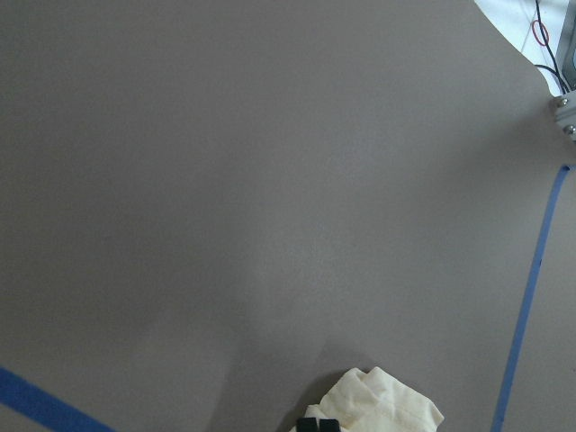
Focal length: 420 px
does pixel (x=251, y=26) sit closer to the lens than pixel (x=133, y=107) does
No.
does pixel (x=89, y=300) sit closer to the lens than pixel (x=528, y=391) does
Yes.
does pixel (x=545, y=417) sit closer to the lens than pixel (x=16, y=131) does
No.
